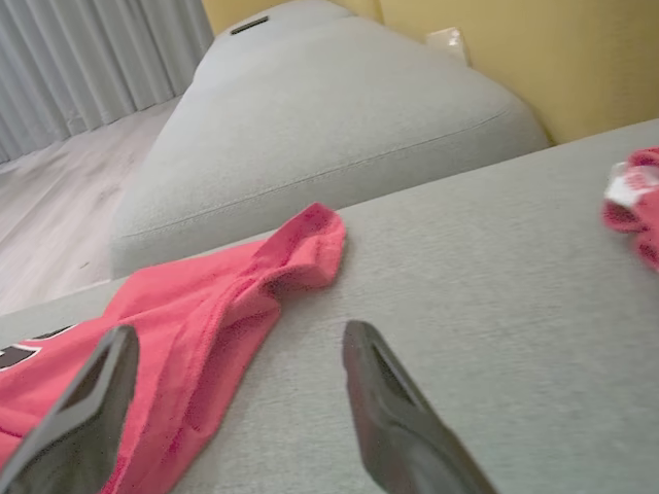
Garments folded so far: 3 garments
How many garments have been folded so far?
3 garments

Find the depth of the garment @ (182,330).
approximately 239 mm

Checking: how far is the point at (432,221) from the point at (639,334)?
approximately 148 mm

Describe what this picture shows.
Two gripper fingers reach over a grey cushioned surface with a reddish-pink piece of clothing on the left and another bunched pink-red fabric item at the right edge.

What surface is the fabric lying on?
It is lying on a grey upholstered sofa.

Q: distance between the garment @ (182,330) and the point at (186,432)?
approximately 50 mm

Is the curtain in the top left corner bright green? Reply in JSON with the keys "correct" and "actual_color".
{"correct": false, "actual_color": "grey"}

